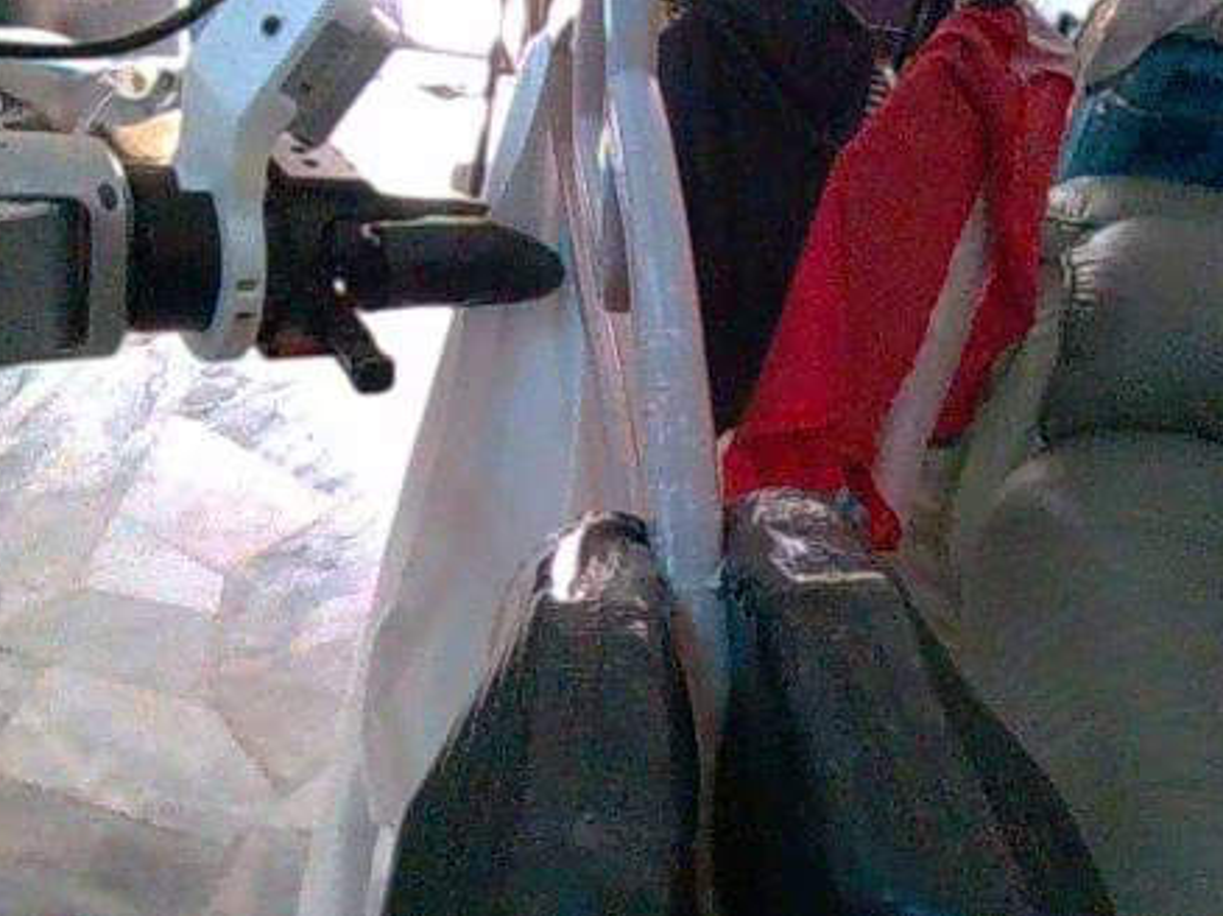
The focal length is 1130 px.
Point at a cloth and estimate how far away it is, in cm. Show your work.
Position in the image: (917, 283)
Edges: (842, 487), (1019, 13)
Size in the image = sqrt((1019 - 842)^2 + (487 - 13)^2) = 506 px
Real size: about 35.0 cm
Distance from the camera = focal length * real size / size in the image = 1130 * 35.0 / 506 = 78.2 cm
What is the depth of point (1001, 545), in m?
0.867
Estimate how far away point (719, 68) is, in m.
0.809
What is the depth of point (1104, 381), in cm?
89.7
